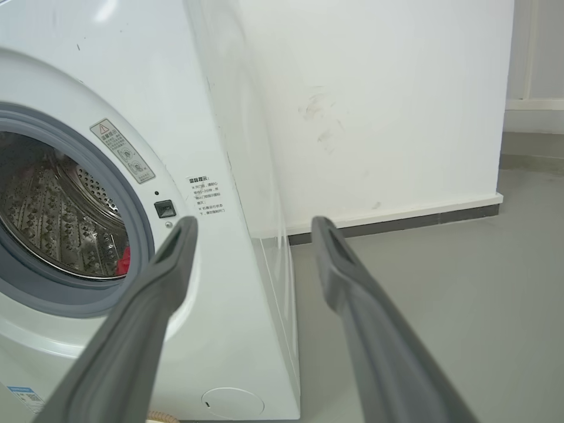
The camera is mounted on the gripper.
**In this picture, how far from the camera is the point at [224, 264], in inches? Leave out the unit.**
14.3

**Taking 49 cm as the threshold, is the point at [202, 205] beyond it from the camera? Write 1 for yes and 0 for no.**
0

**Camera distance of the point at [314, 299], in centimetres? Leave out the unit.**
83.9

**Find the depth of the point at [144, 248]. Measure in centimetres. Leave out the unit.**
37.3

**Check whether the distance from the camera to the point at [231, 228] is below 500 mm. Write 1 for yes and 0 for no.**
1

